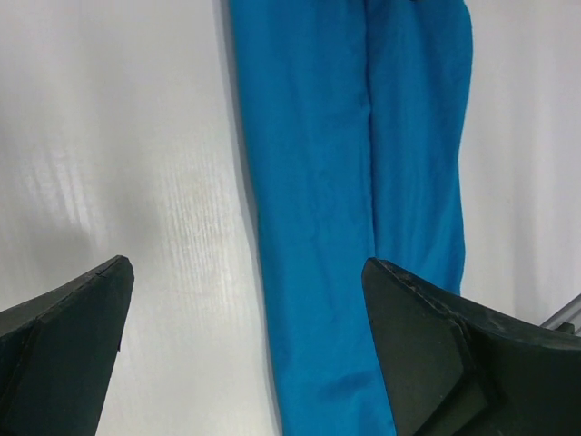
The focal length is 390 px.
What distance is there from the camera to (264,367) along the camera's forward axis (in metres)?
0.258

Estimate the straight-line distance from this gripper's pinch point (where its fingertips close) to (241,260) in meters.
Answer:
0.093

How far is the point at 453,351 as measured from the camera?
87 mm

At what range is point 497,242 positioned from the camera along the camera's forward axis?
1.412ft

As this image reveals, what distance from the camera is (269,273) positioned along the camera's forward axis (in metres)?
0.249

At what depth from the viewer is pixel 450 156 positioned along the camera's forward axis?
34.1 centimetres

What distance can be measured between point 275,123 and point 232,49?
0.049 m

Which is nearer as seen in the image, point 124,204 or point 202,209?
point 124,204

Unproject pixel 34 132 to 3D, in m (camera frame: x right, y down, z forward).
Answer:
(-0.116, -0.039, 0.167)

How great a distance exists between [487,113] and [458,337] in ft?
1.222

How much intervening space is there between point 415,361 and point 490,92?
14.54 inches

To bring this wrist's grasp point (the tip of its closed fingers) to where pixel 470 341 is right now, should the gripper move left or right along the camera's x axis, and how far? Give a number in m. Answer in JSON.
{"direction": "right", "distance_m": 0.051}

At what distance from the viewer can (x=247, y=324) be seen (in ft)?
0.809

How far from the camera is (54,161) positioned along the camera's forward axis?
173 millimetres

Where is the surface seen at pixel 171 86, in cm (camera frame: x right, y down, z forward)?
(-6.4, -7.0, 20.4)

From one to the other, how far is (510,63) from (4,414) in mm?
485

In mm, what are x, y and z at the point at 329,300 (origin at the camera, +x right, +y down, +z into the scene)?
(27, 59, 282)

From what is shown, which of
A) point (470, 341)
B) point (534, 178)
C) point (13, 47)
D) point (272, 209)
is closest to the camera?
point (470, 341)

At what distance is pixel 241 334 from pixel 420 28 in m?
0.260

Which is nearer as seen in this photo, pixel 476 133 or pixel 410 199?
pixel 410 199

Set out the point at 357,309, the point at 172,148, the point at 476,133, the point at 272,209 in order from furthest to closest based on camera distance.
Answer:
the point at 476,133
the point at 357,309
the point at 272,209
the point at 172,148

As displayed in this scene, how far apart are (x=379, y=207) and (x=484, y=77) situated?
19.3cm

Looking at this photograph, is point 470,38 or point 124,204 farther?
point 470,38

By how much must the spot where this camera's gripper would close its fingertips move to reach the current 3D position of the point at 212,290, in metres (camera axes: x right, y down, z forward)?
(-0.031, 0.024, 0.081)

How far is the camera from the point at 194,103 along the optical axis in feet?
0.698

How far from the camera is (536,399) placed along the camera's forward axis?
64 millimetres

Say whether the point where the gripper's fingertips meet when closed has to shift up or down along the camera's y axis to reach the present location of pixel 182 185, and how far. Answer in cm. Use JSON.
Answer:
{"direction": "up", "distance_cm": 3.6}
